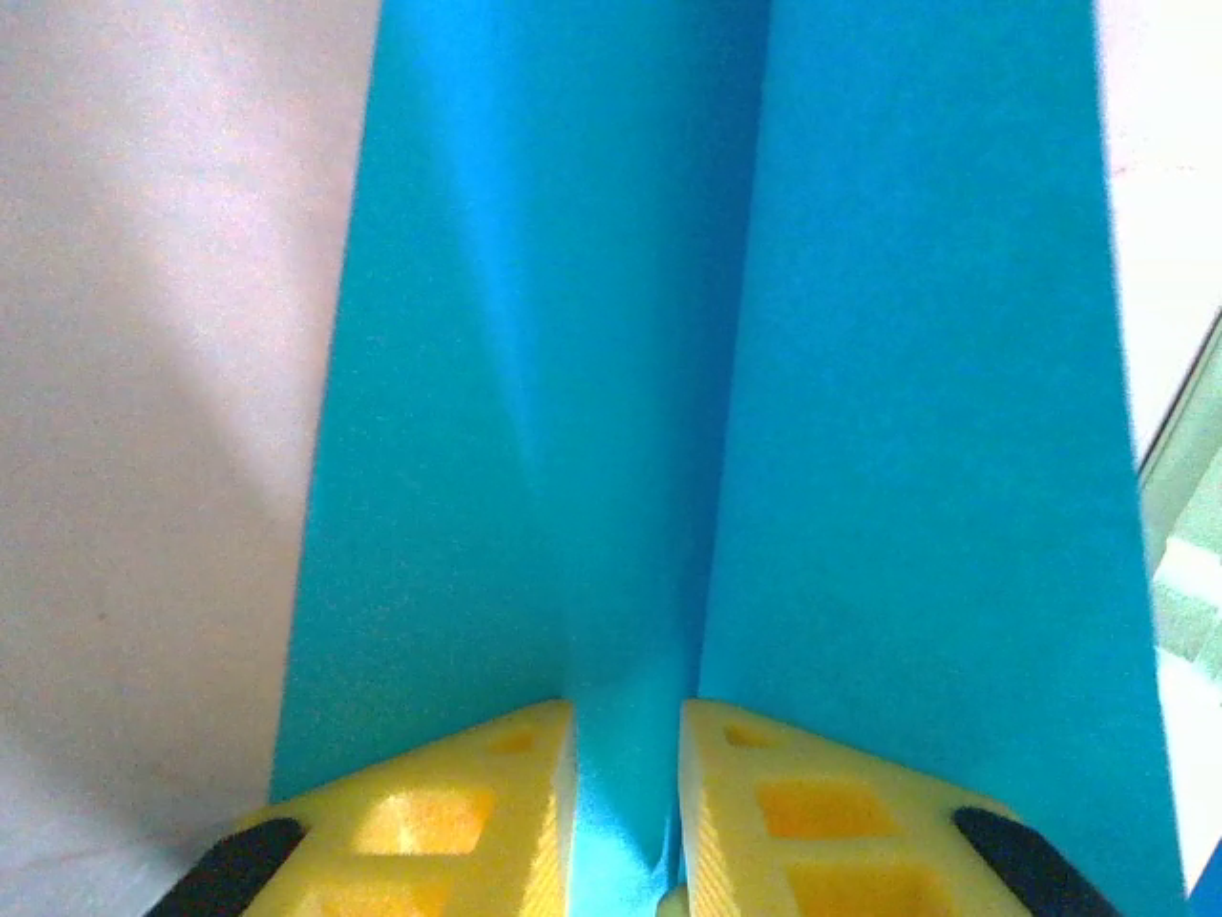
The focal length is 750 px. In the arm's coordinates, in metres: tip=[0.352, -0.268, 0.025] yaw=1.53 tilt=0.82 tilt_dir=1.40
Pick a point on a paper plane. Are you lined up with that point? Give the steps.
Paper plane: at (879, 383)
Going straight down, the gripper lands at: (624, 737)
Error right in the picture ~ 0.018 m
Error up in the picture ~ 0.048 m
Picture right, in the arm's axes = (cos(yaw), sin(yaw)) = (cos(1.53), sin(1.53)) = (0.041, 0.999)
Picture up, in the arm's axes = (-sin(yaw), cos(yaw)) = (-0.999, 0.041)
Move = error right * picture right + error up * picture up = 0.018 * (0.041, 0.999) + 0.048 * (-0.999, 0.041) = (-0.047, 0.020) m
New position = tip + move = (0.352, -0.268) + (-0.047, 0.020) = (0.305, -0.248) m
Length of the move = sqrt((-0.047)**2 + 0.020**2) = 0.051 m
Lined up (within 0.02 m)? 0.051 >= 0.02, so no
